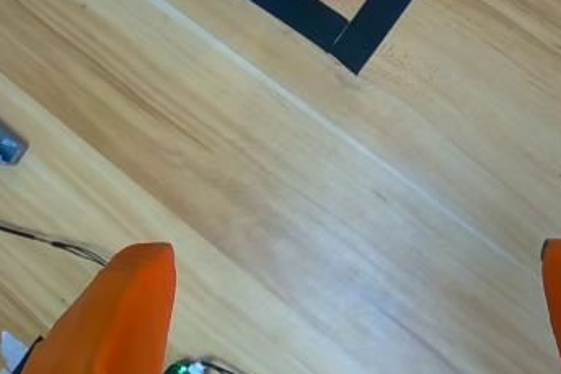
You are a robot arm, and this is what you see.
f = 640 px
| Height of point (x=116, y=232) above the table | 0 millimetres. |
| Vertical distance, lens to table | 329 millimetres. |
